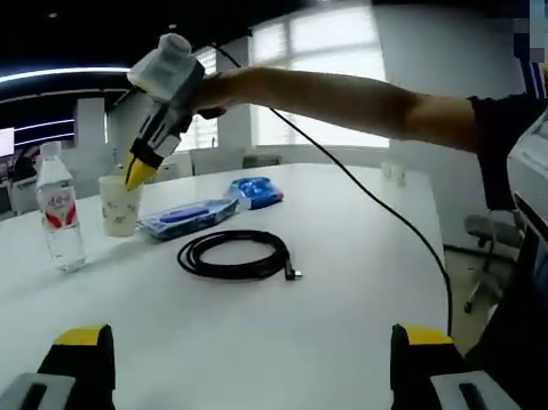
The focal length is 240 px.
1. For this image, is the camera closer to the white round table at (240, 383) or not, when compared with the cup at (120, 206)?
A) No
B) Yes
B
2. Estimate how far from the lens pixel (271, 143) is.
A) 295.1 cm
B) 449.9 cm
A
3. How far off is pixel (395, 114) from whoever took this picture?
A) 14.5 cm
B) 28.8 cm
B
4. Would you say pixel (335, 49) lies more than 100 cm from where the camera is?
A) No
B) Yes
B
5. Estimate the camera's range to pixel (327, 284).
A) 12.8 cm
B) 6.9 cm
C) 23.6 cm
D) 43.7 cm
C
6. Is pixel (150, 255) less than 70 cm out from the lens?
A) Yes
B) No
A
